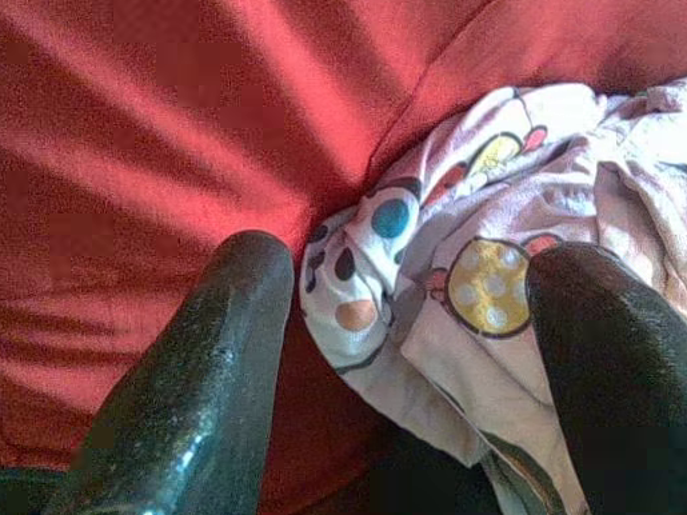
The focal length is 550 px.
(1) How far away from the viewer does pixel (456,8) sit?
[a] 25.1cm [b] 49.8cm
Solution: a
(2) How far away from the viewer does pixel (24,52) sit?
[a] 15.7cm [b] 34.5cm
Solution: a
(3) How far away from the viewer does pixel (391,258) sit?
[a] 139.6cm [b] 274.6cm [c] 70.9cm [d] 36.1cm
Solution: d
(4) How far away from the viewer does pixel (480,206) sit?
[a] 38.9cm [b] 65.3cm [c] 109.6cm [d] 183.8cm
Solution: a
